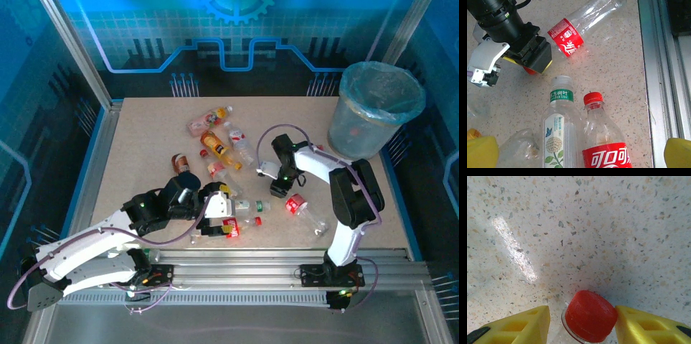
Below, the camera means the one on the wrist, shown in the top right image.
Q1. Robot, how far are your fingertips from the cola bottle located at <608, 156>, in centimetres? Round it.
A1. 15 centimetres

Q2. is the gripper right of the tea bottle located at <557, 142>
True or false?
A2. true

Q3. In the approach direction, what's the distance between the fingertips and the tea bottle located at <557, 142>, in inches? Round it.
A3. 5 inches

